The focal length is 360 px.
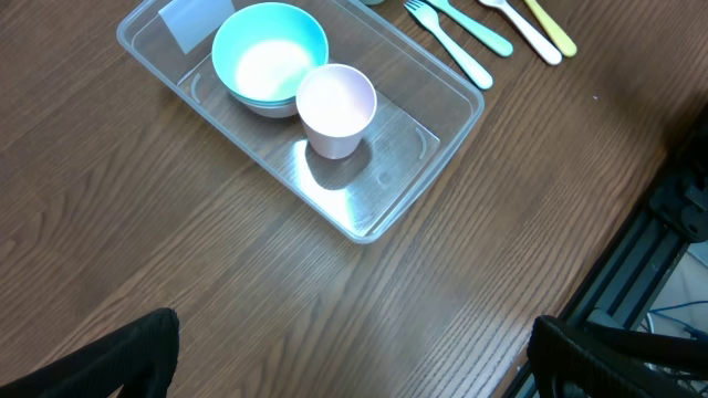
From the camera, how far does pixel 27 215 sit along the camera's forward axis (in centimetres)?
38.5

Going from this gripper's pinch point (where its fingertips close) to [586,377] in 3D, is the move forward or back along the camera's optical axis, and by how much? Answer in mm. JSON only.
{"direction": "back", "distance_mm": 23}

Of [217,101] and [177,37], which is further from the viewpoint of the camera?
[217,101]

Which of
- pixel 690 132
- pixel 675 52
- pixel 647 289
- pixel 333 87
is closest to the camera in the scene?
pixel 333 87

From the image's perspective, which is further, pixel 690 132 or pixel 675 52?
pixel 675 52

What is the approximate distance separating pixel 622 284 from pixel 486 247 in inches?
5.79

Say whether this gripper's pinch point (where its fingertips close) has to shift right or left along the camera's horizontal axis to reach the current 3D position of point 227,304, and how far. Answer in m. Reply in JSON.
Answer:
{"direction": "left", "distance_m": 0.132}

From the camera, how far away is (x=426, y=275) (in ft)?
1.273

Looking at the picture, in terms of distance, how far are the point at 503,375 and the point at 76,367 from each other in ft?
1.298

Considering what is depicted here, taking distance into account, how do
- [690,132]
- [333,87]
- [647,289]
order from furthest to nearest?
1. [690,132]
2. [647,289]
3. [333,87]

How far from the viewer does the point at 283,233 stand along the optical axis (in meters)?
0.392

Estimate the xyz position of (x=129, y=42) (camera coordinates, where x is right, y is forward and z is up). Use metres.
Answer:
(-0.215, 0.340, 0.151)

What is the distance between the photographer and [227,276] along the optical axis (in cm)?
37.8

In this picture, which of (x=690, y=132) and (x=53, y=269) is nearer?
(x=53, y=269)

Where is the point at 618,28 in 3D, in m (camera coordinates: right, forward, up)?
(0.354, 0.477, 0.231)

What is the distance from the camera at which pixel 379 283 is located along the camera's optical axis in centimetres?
38.4

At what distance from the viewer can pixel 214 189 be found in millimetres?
401

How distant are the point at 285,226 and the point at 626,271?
1.225 ft

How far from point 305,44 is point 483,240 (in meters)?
0.303

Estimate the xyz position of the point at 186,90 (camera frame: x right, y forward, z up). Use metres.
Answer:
(-0.202, 0.427, 0.131)

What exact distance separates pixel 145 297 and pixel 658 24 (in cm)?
72.2

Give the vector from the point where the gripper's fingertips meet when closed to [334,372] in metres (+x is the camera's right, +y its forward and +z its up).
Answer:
(-0.020, 0.266, -0.140)

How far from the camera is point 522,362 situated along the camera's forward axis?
37.1 cm

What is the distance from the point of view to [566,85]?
45.2cm

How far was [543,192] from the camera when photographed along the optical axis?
0.417m

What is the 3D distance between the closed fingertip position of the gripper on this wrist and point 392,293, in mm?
297

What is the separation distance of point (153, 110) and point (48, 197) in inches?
5.76
